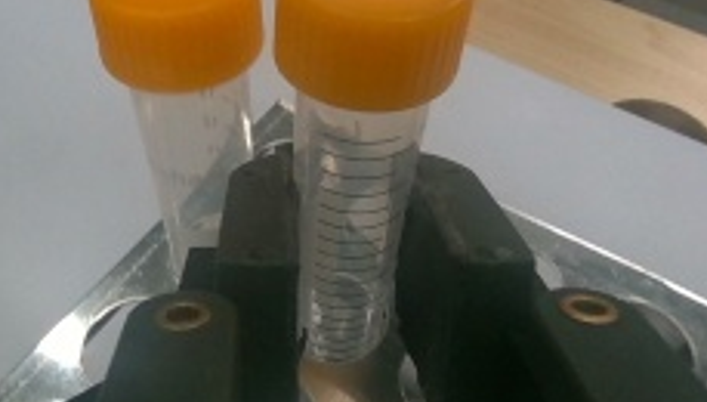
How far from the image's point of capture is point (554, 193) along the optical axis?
24.0cm

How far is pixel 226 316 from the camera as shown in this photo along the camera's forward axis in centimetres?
7.0

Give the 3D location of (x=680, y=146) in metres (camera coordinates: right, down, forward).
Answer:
(0.121, -0.020, 0.261)

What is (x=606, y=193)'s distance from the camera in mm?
243

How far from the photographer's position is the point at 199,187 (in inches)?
3.45

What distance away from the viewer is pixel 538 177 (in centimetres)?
24.4

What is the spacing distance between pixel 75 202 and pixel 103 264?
0.028 metres

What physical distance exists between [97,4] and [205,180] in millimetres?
25

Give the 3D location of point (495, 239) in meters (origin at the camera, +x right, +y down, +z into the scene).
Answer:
(0.017, 0.005, 0.081)

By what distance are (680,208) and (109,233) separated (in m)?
0.194

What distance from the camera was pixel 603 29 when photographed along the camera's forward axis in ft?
1.109

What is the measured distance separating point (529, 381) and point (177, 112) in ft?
0.167

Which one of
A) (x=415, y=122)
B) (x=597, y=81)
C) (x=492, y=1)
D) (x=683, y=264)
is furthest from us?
(x=492, y=1)

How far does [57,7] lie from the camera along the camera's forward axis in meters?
0.278

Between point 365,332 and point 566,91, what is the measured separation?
0.673 ft

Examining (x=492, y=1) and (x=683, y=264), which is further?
(x=492, y=1)

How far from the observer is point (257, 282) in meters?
0.074

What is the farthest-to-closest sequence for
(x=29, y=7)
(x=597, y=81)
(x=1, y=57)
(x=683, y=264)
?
(x=597, y=81), (x=29, y=7), (x=1, y=57), (x=683, y=264)

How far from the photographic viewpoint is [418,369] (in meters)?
0.091

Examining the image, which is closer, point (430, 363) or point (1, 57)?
point (430, 363)

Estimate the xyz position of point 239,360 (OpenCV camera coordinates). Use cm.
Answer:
(-1.1, 1.6, 6.6)

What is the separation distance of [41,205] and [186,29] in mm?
163
